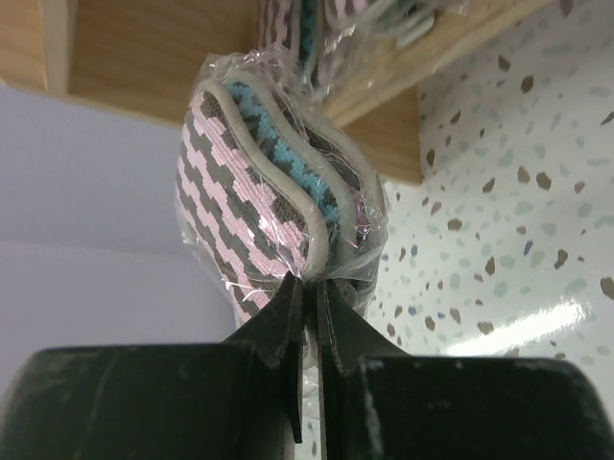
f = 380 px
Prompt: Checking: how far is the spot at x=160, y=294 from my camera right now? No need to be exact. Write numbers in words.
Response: ninety-nine centimetres

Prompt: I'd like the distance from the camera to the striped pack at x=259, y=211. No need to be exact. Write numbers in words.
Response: fifteen centimetres

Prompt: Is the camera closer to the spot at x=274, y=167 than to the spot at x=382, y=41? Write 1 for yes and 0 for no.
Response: 1

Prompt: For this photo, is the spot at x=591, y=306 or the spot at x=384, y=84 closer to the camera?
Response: the spot at x=384, y=84

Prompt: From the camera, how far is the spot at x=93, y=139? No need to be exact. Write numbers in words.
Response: sixty-four centimetres

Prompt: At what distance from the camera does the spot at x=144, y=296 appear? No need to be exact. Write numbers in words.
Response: ninety-seven centimetres

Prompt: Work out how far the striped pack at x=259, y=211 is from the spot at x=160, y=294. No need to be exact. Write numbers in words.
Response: ninety-four centimetres

